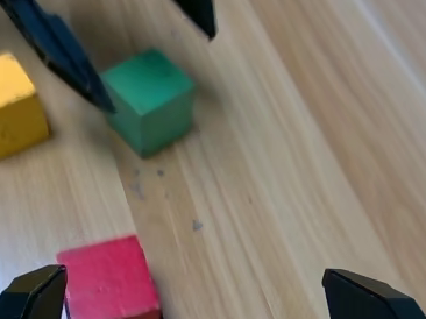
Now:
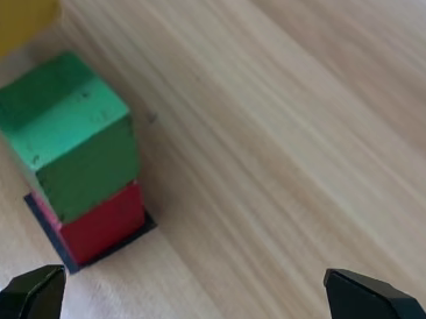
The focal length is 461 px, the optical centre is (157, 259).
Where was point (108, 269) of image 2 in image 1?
out of view
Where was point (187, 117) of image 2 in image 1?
[230, 235]
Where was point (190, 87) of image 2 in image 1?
[241, 206]
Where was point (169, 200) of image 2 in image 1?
[187, 314]
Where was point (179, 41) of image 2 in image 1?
[246, 156]
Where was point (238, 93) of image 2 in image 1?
[283, 226]
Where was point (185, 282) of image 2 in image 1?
out of view
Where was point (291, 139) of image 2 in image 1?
[319, 289]
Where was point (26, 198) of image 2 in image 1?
hidden
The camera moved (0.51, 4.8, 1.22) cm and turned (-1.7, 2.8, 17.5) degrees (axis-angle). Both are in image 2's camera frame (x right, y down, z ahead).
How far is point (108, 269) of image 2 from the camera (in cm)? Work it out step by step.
Same point in image 1: out of view, so can't triangulate
Depth ~ 22.1 cm
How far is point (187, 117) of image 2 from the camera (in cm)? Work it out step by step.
Same point in image 1: (230, 235)
Lens distortion: small
With the camera's turn undone = (230, 235) rotated by (1.7, -2.8, -17.5) degrees = (195, 204)
Disparity in y = 204 - 117 = 87 px
Pixels from centre = 204 - 259 = -55 px
Depth = (focal length * move down - pixels from centre * move ahead) / disparity = (461 * 4.8 - (-55) * 1.22) / 87 = (2212.8 - (-67.1)) / 87 = 2279.9 / 87 = 26.2 cm
